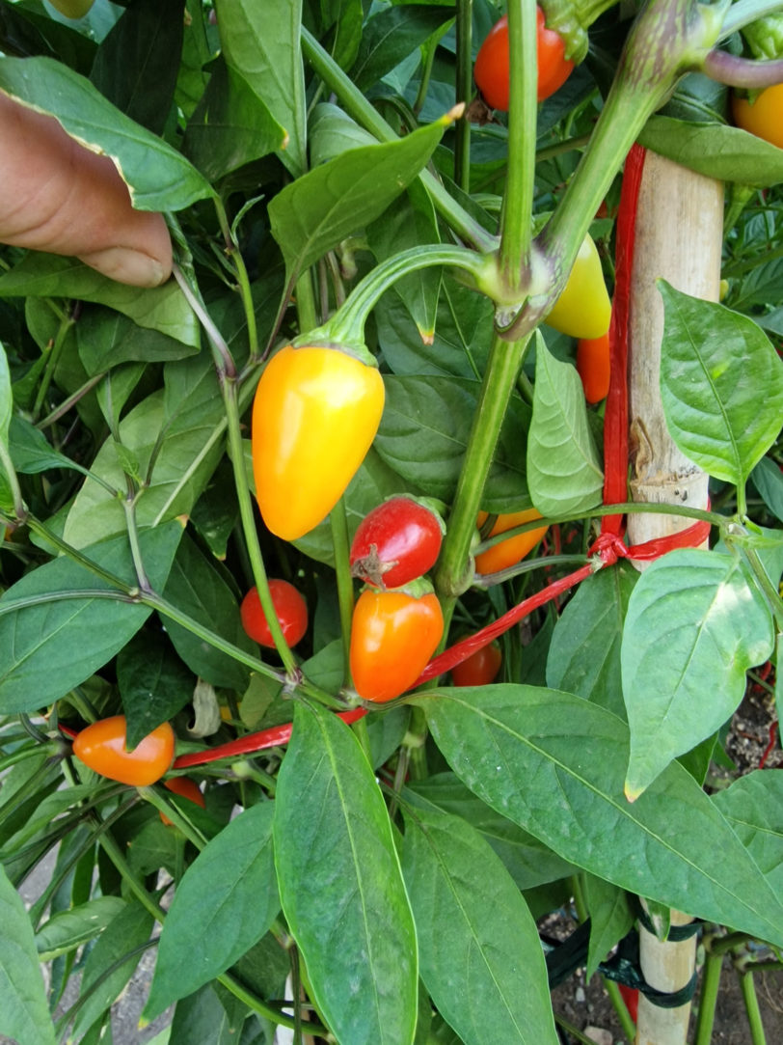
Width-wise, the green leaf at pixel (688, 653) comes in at 2.3 cm.
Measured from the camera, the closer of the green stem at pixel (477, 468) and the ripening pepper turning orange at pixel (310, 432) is the ripening pepper turning orange.
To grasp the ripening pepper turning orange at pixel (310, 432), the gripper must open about 2.2 cm.
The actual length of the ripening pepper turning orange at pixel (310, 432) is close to 3.6 cm.
